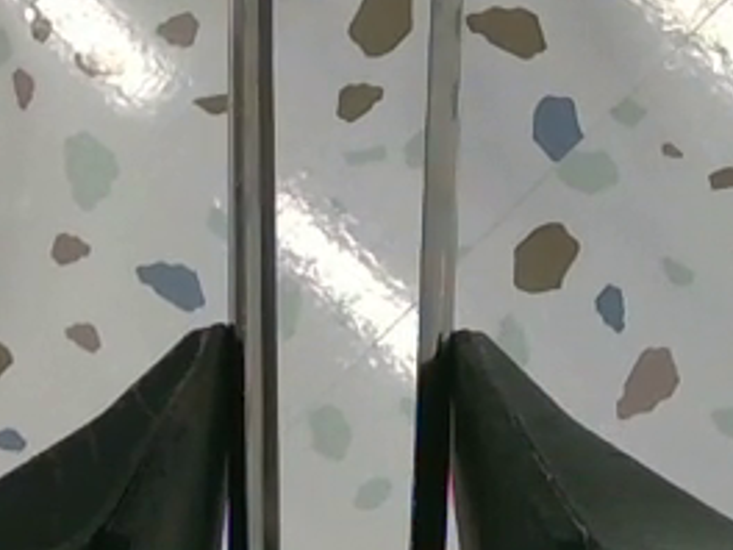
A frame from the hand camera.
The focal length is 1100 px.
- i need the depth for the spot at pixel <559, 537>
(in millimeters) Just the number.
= 80
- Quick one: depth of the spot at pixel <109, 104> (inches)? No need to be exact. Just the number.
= 11
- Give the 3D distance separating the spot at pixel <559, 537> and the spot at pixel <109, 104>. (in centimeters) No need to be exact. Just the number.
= 23
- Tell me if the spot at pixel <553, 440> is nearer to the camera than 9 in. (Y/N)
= Y
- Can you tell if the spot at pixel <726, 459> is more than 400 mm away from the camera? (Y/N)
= N
